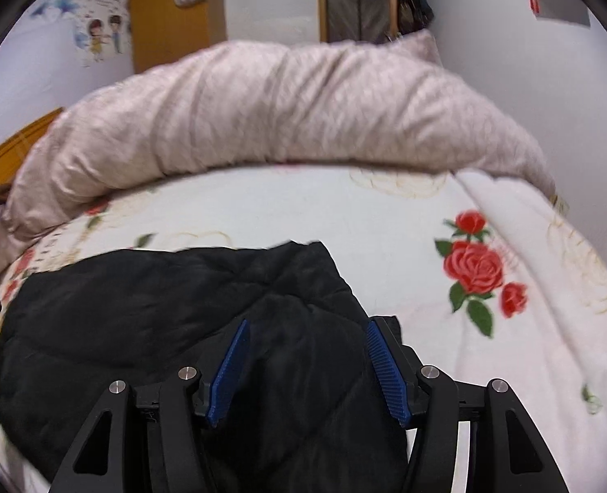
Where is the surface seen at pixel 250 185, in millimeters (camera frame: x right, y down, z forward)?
(-102, -117, 467)

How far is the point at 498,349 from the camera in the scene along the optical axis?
0.178m

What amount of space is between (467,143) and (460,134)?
2.0 cm

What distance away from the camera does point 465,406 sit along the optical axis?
0.057 m

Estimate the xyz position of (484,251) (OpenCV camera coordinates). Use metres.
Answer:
(0.237, 0.003, 0.268)

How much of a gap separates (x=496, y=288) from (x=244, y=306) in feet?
0.900

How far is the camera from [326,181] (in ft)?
1.482

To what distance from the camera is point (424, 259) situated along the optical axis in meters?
0.282

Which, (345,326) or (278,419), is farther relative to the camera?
(345,326)

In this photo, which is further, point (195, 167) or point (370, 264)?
point (195, 167)

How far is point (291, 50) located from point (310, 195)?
1.267 feet

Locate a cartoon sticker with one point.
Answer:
(101,35)

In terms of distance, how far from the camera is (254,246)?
0.331 m

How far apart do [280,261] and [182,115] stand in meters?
0.498

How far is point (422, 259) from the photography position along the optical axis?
0.284m

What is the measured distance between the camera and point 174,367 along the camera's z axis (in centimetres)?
11.5

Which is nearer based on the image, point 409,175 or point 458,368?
point 458,368

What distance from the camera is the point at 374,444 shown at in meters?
0.091
